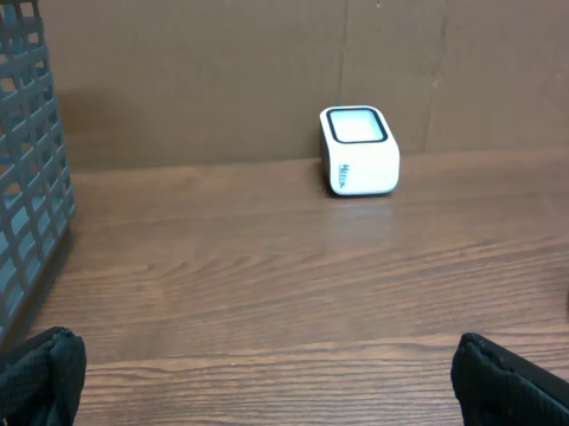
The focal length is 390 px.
How distant is the scanner at (360, 150) from the point at (550, 120) (centimetres)? Roughly is fine. Don't use digits.
=> thirty-eight centimetres
Do you think the scanner at (360, 150) or the point at (328, 310) is closer to the camera?
=> the point at (328, 310)
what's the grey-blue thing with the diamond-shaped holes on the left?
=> It looks like a plastic lattice basket or bin.
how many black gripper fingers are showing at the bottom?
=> Two black gripper fingers are showing.
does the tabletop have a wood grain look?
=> Yes, it's a brown wood-grain surface.
Tell me how far into the scene the point at (217, 288) sits, measured from the camera. (in centimetres) Roughly is fine. Don't use digits.
=> thirty-six centimetres
